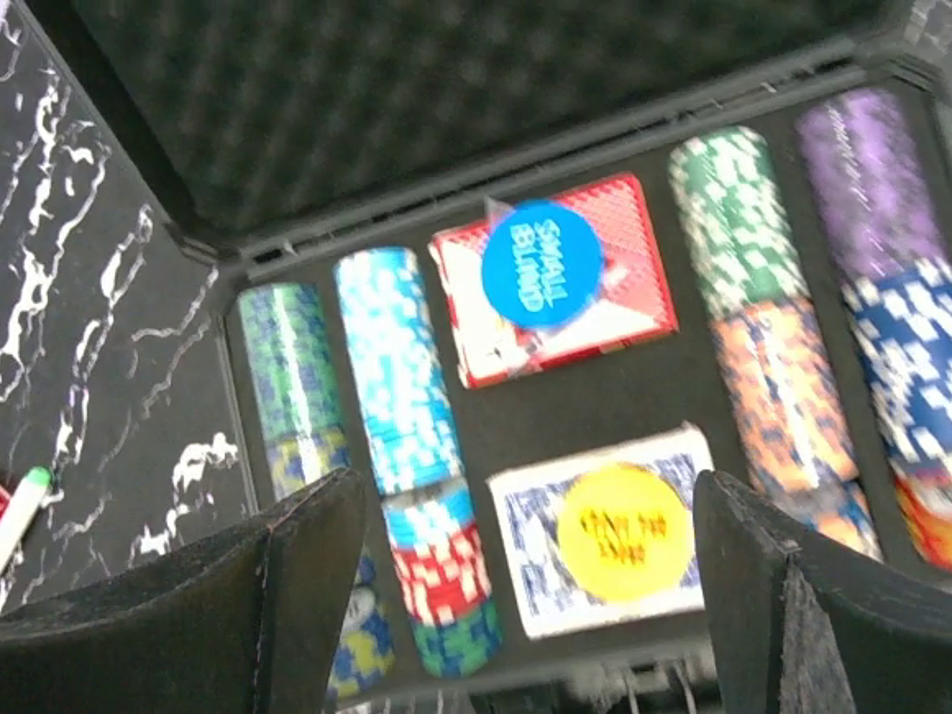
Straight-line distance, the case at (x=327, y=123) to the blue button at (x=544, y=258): 12 cm.
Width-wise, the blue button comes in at 5 cm.
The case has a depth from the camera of 31 cm.
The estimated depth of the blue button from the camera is 28 cm.
